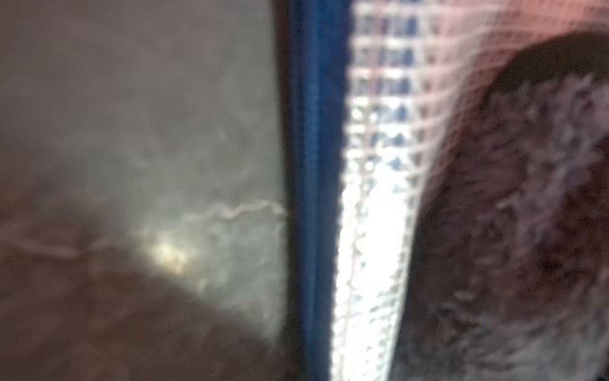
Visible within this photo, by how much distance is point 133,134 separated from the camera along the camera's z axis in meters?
0.04

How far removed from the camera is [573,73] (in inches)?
2.53

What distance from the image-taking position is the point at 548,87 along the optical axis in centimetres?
6.5

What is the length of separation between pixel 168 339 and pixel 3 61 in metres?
0.03

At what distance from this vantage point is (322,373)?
71 millimetres

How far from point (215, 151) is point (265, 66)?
0.01 m

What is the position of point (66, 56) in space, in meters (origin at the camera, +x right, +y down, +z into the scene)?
(-0.020, -0.010, 0.036)

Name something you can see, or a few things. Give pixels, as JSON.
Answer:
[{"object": "cloth", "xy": [547, 235]}]

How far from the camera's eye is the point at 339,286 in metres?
0.06

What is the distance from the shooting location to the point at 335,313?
0.06 metres

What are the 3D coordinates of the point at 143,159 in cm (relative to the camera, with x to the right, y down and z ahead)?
(-1.6, -0.3, 4.3)

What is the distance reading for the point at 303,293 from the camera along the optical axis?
65mm

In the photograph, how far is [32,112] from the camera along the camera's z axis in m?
0.04

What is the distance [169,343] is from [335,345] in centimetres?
2.7
